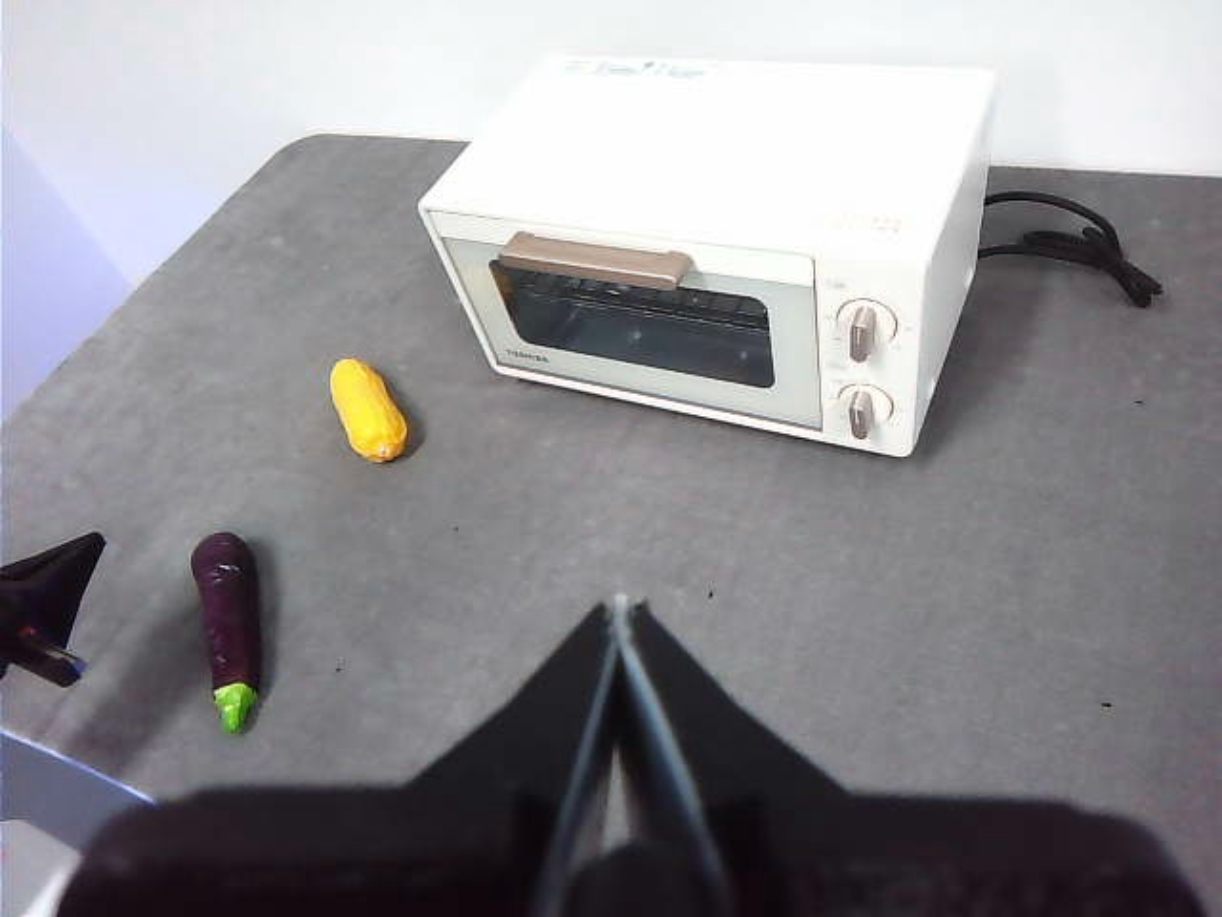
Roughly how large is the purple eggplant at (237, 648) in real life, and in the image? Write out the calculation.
True size ≈ 14.8 cm
Endpoints: (218, 534), (249, 717)
Size in pixels = √((249 - 218)² + (717 - 534)²) = 186 px
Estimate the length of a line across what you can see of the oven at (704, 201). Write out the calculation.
True size ≈ 26.5 cm
Endpoints: (663, 406), (732, 62)
Size in pixels = √((732 - 663)² + (406 - 62)²) = 351 px
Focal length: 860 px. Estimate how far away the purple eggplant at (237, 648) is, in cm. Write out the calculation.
Distance from the camera = focal length × true size / size in pixels = 860 × 14.8 / 186 = 68.4 cm
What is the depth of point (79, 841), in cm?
58.2
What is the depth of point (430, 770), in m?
0.082
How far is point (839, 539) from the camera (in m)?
0.617
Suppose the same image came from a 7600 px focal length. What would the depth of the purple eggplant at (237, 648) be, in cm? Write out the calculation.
Distance from the camera = focal length × true size / size in pixels = 7600 × 14.8 / 186 = 604.7 cm
